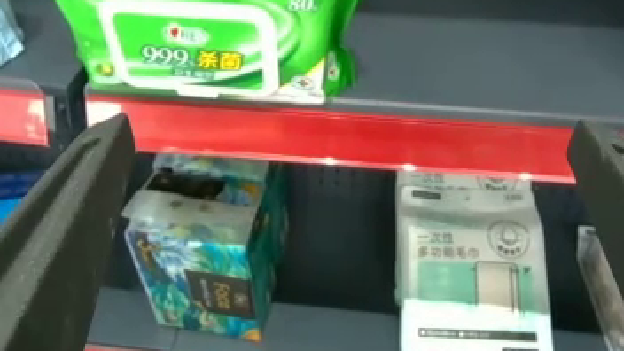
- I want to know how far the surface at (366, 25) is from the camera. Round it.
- 0.50m.
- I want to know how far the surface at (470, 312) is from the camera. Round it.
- 0.67m.
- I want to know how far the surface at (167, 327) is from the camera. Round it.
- 0.71m.
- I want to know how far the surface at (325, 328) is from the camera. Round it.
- 0.72m.
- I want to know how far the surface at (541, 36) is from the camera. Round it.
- 0.49m.
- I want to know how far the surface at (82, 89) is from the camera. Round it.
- 0.44m.
